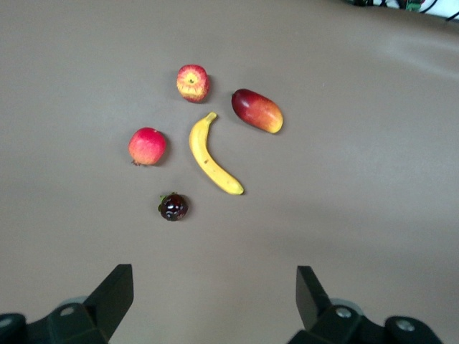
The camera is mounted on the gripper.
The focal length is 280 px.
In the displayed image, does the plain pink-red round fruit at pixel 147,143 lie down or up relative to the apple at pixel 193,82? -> down
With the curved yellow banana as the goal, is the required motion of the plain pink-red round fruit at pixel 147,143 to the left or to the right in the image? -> right
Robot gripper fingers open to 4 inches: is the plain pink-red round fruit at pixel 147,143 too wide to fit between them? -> no
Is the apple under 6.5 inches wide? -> yes
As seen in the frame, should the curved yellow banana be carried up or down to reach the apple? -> up
